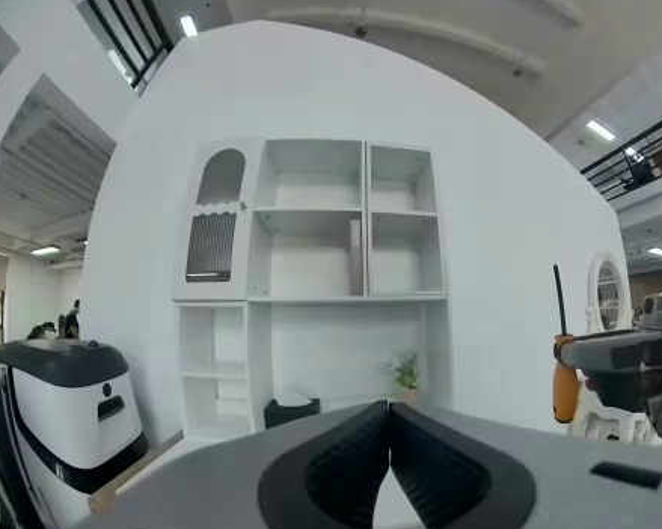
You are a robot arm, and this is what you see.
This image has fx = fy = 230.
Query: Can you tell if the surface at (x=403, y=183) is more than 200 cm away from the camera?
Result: No
